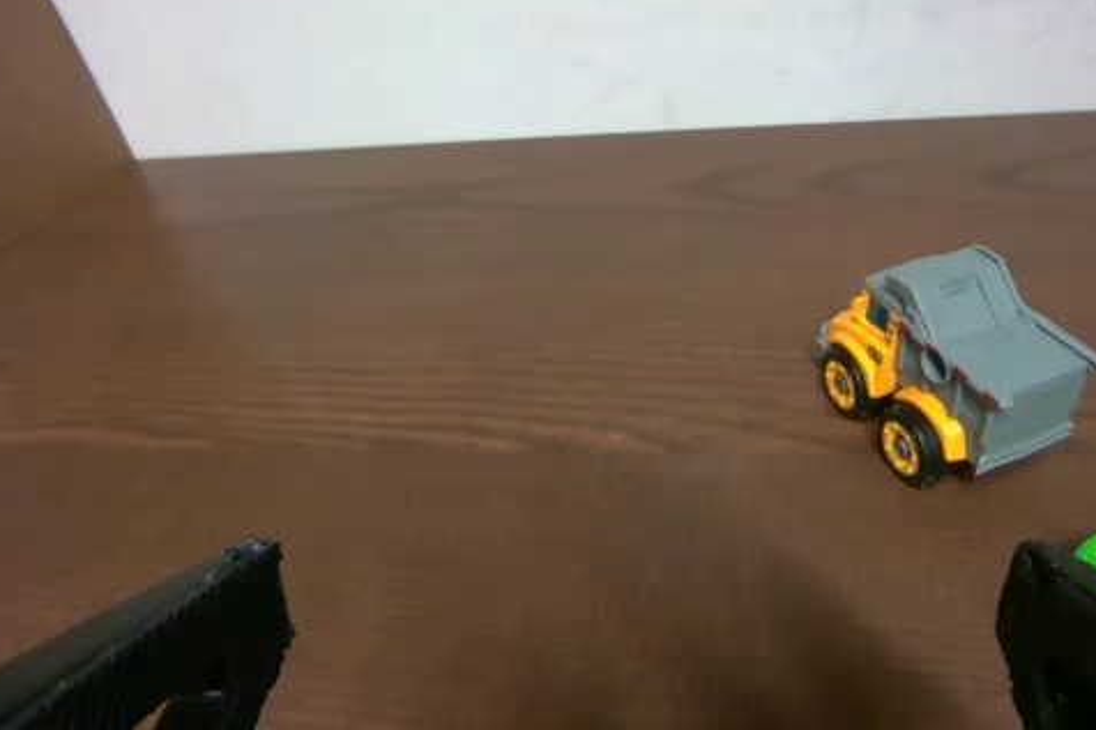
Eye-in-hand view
Query: To centre the truck in the shot, which way should the camera pan, right or left?
Result: right
Query: After flipping this image so left swaps with right, is the truck on the right or left?
Result: left
